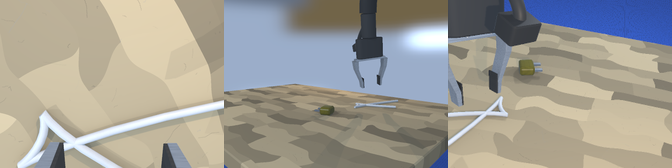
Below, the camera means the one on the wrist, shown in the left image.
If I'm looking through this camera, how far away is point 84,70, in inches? Approximately 6.7 inches.
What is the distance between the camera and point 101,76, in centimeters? Approximately 17.3 centimeters.
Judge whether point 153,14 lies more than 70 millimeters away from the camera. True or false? True.
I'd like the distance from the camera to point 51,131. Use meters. Approximately 0.178 meters.
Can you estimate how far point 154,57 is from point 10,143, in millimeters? Approximately 130 millimeters.
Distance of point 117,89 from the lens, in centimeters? Approximately 17.6 centimeters.
